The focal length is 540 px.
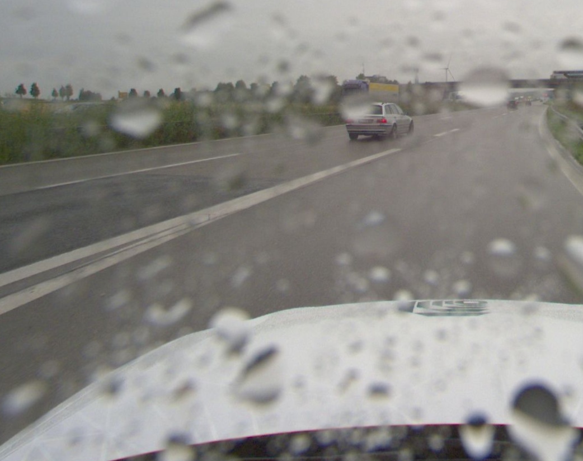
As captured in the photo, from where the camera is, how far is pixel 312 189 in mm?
9146

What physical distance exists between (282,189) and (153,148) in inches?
406

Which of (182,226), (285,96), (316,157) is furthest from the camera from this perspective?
(285,96)

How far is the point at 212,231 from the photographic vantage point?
666 centimetres

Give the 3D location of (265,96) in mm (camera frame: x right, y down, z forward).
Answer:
(-1412, -7122, 30302)

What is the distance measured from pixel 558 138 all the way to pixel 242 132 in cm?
1305

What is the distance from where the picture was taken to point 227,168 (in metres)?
12.2

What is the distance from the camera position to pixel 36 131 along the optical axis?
51.8 feet

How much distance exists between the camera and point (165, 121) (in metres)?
20.4

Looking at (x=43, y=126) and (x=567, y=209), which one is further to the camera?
(x=43, y=126)

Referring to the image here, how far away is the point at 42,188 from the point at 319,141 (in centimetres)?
1000

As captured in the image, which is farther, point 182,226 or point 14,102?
point 14,102

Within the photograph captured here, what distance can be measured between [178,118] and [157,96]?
134cm

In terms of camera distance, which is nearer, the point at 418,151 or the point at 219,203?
the point at 219,203

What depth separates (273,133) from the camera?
2530 cm

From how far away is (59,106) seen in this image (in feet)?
58.8

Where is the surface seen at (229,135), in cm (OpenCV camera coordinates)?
(-245, -387, 2342)

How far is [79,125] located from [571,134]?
54.8 feet

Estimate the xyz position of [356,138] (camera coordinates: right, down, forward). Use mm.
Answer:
(2153, -2956, 18293)

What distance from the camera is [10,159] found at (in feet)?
49.5

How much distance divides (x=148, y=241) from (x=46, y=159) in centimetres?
1073

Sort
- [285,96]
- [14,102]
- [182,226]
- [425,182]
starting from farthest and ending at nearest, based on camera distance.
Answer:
[285,96]
[14,102]
[425,182]
[182,226]

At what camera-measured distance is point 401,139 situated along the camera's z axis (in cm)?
1984
